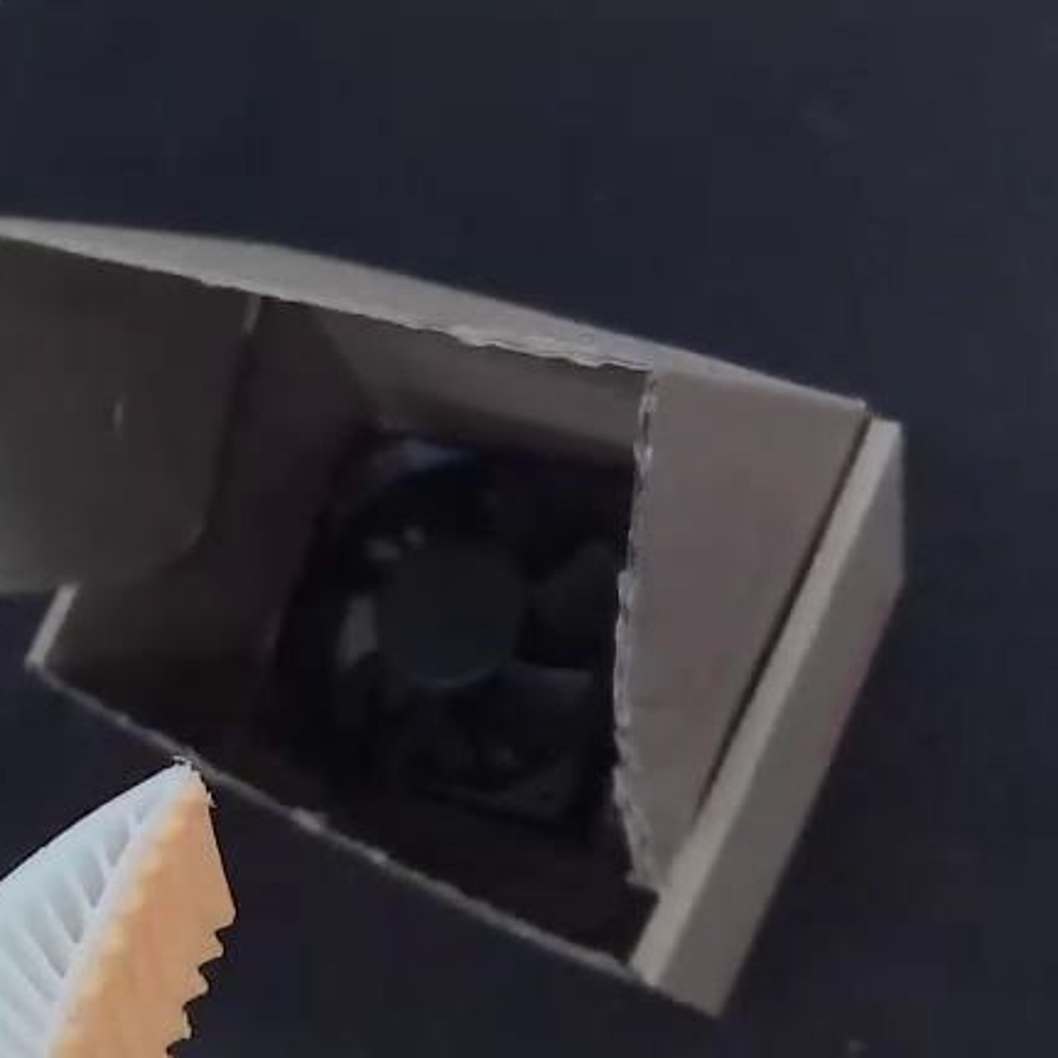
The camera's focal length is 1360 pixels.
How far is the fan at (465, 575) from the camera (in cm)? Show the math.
Real size ~ 9.5 cm
Opposite edges: (433, 792), (483, 455)
Apparent size = sqrt((483 - 433)**2 + (792 - 455)**2) = 341 px
Depth = focal length * real size / apparent size = 1360 * 9.5 / 341 = 37.9 cm
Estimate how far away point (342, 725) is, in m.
0.37
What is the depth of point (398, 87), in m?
0.47
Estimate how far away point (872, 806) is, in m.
0.34
